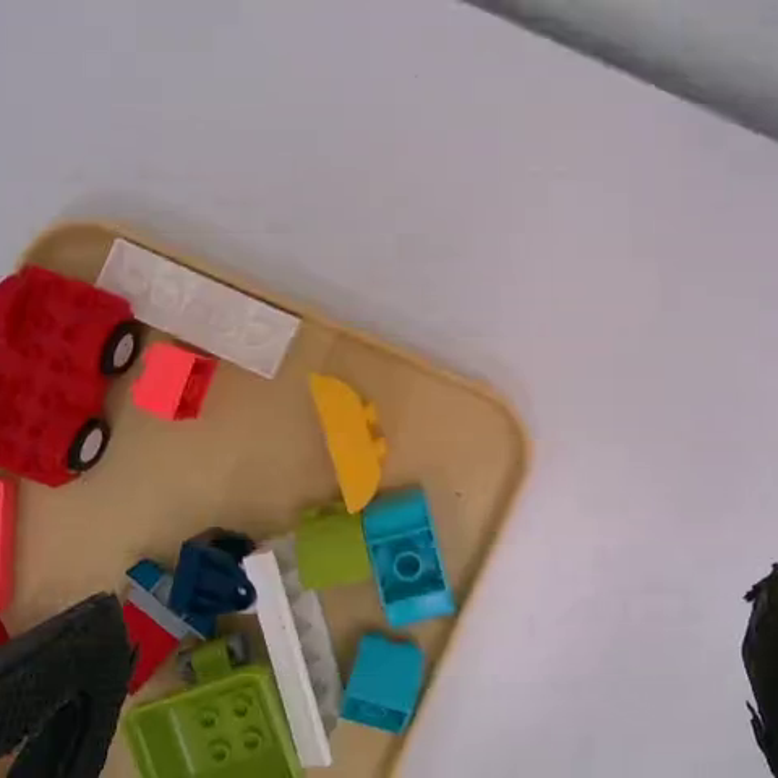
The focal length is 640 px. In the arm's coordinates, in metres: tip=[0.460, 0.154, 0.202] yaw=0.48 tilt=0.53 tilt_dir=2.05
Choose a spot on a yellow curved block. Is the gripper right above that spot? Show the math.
Yellow curved block: pixel (349, 440)
Going straight down, the gripper lands at: (437, 495)
Error right in the image ≈ -0.040 m
Error up in the image ≈ 0.027 m
Image right, in the arm's axes = (cos(yaw), sin(yaw)) = (cos(0.48), sin(0.48)) = (0.887, 0.462)
Image up, in the arm's axes = (-sin(yaw), cos(yaw)) = (-0.462, 0.887)
Move = error right × image right + error up × image up = -0.040 × (0.887, 0.462) + 0.027 × (-0.462, 0.887) = (-0.048, 0.005) m
Target = tip + move = (0.460, 0.154) + (-0.048, 0.005) = (0.412, 0.159) m
Distance to move = √((-0.048)² + 0.005²) = 0.048 m
Lined up (within 0.02 m)? 0.048 ≥ 0.02, so no
